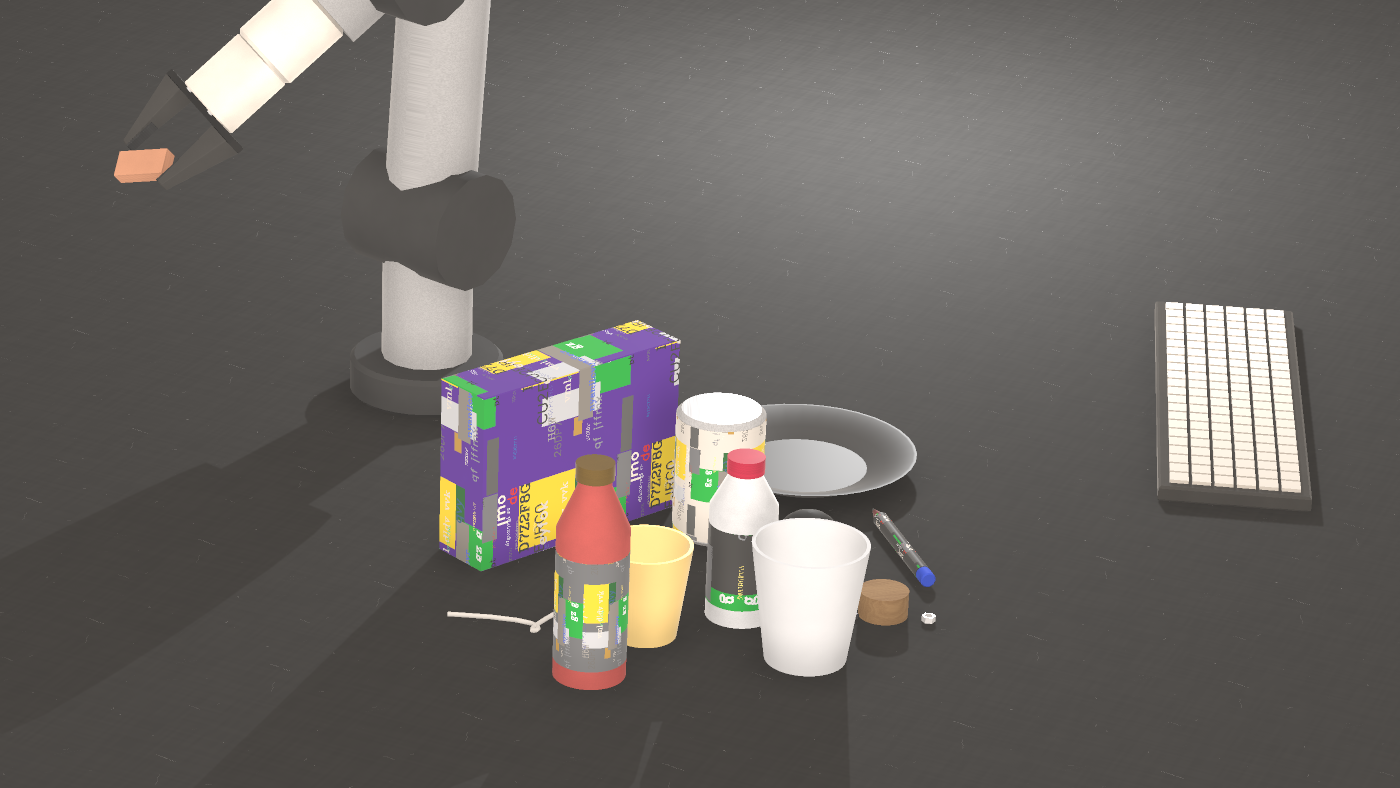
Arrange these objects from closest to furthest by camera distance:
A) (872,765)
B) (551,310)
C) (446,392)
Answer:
(872,765) < (446,392) < (551,310)

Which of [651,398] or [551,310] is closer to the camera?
[651,398]

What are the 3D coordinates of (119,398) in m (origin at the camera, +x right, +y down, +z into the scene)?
(-0.511, 0.004, 3.451)

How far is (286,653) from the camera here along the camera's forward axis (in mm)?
3011

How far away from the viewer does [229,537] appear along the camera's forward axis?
3.198 m

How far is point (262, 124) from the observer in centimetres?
413.3

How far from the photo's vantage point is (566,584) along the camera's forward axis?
2948 millimetres

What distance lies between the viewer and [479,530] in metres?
3.144

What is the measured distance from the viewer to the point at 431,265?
133.01 inches

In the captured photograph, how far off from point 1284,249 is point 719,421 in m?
0.939

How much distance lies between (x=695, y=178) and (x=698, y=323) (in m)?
0.398

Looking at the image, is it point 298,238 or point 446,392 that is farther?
point 298,238

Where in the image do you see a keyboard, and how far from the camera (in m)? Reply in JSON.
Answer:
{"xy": [1229, 408], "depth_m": 3.493}

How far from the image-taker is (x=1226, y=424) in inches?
135.89

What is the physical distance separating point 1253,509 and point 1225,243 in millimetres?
642

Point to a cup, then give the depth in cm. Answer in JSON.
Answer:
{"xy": [656, 584], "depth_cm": 301.4}

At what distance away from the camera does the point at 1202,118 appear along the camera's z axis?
14.017ft

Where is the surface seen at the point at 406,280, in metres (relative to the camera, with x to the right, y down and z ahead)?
(-0.256, -0.099, 3.419)

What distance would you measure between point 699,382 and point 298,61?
1.899 feet
